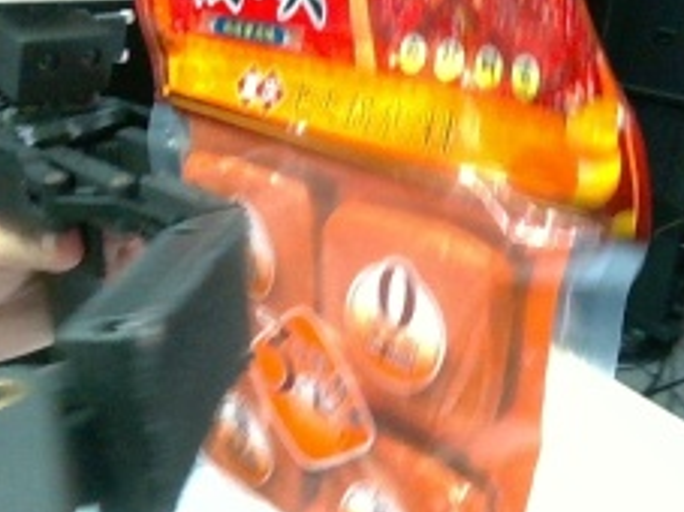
**Question:** is the spot at column 525, row 106 behind the spot at column 122, row 176 depth-wise
Answer in JSON.
**Answer:** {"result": false}

**Question:** How far from the camera would you say the bag @ column 402, row 167 is? Report lengths in inches. Answer in JSON.
**Answer:** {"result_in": 7.3}

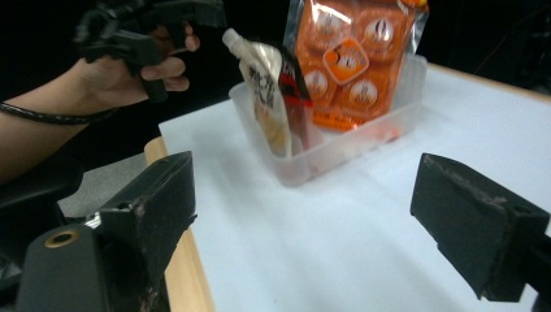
**Question:** is the spot at column 229, row 108 behind the spot at column 34, row 222 depth-wise
Answer in JSON.
**Answer:** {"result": true}

**Question:** How far from the camera would you say the spot at column 411, row 180 is? Report lengths in inches. Answer in JSON.
**Answer:** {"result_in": 12.7}

